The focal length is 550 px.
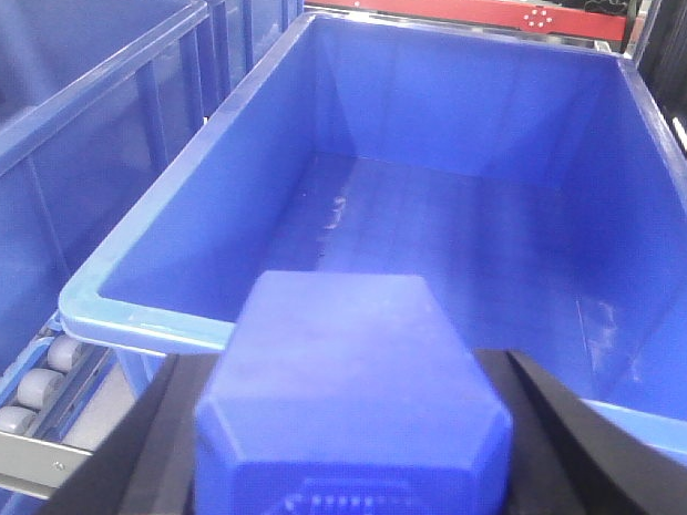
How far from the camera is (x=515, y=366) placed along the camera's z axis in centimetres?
10.6

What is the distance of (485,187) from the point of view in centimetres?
64.5

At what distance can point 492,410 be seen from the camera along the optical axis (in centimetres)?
7.0

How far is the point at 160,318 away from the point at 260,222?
251 millimetres

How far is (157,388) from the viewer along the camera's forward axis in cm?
9.7

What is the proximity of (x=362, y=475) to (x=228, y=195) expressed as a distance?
1.249 ft

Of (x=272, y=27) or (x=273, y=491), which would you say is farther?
(x=272, y=27)

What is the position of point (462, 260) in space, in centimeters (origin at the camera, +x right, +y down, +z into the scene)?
(11.9, 0.3, 55.0)

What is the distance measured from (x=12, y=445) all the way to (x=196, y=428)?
414mm

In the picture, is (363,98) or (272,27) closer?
(363,98)

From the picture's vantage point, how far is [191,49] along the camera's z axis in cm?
60.7

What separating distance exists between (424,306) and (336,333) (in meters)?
0.021

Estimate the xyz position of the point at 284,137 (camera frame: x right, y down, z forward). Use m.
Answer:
(-0.060, -0.121, 0.548)

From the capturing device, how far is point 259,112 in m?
0.466

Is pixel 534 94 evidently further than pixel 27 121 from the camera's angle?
Yes

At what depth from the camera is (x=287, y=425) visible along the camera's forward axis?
0.218ft

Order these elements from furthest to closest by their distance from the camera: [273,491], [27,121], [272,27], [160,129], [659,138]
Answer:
[272,27], [160,129], [659,138], [27,121], [273,491]

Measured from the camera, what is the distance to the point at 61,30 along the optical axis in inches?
26.94

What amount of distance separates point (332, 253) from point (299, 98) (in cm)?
17.3

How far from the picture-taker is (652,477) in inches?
2.82

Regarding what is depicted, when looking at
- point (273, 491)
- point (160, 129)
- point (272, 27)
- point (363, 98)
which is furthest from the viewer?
point (272, 27)

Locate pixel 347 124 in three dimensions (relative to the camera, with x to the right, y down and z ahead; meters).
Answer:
(0.005, -0.160, 0.654)

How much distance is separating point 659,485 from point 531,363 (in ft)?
0.118
